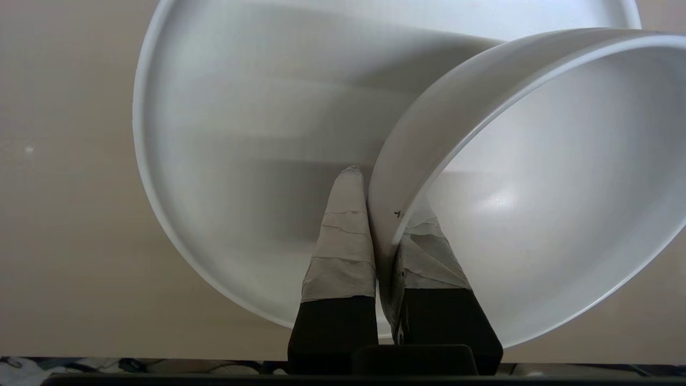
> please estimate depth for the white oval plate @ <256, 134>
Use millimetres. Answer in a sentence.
The depth of the white oval plate @ <256, 134> is 176 millimeters.
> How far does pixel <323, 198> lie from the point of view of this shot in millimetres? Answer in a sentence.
The estimated depth of pixel <323, 198> from the camera is 198 millimeters.
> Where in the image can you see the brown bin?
I can't answer that: there isn't a brown bin in the photo.
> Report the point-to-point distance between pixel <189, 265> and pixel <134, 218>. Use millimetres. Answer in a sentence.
The distance of pixel <189, 265> from pixel <134, 218> is about 42 millimeters.
